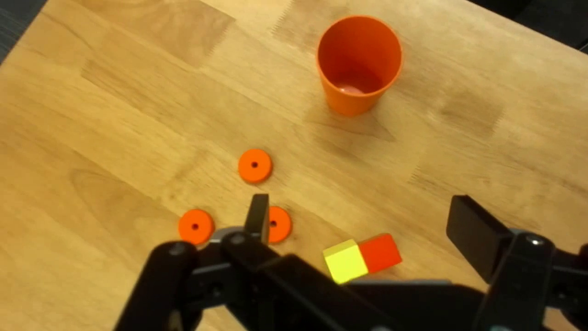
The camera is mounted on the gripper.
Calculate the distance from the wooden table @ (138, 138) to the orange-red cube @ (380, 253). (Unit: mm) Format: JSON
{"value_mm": 291}
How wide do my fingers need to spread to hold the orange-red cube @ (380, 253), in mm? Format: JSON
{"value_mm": 33}
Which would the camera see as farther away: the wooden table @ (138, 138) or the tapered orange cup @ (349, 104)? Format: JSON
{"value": "wooden table"}
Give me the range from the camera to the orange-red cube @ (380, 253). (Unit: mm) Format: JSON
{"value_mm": 319}
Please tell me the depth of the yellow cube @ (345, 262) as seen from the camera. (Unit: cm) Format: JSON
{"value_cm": 32.2}
